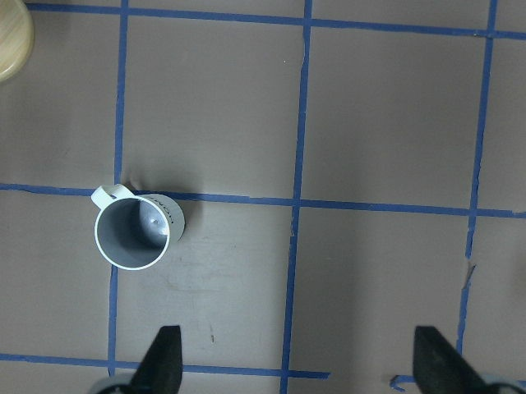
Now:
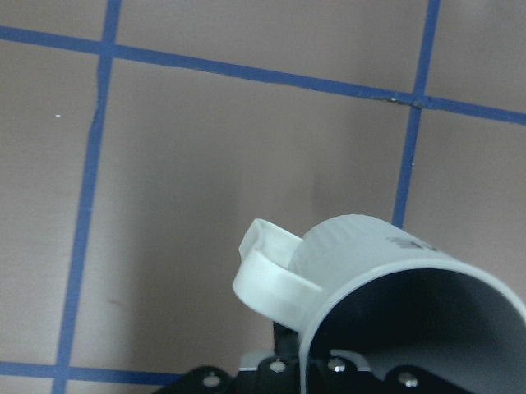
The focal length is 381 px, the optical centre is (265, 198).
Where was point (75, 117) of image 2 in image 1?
[293, 62]
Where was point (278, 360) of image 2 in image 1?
on the gripper
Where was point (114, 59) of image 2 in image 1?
[312, 27]
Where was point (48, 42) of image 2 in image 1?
[276, 22]
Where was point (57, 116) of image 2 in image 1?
[284, 62]
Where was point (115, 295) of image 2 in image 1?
[321, 159]
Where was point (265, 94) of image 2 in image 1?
[397, 37]
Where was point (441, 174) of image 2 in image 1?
[507, 73]
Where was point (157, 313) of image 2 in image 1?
[344, 167]
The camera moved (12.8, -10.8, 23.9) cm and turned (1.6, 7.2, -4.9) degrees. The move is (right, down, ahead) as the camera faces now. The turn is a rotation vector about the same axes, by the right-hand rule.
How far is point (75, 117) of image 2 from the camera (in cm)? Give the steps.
In image 1: (293, 62)
Lens distortion: small
Without the rotation = (293, 62) rotated by (-1.6, -7.2, 4.9) degrees = (256, 75)
Shift in x = 256 − 75 = 181 px
Pixels from centre = 256 − 265 = -9 px
Depth = (focal length × move right − pixels from centre × move ahead) ÷ shift = (381 × 12.8 − (-9) × 23.9) ÷ 181 = (4876.8 − (-215.1)) ÷ 181 = 5091.9 ÷ 181 = 28.1 cm
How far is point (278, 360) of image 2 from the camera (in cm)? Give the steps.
In image 1: it moves with the camera, so can't triangulate
Depth ≈ 11.5 cm
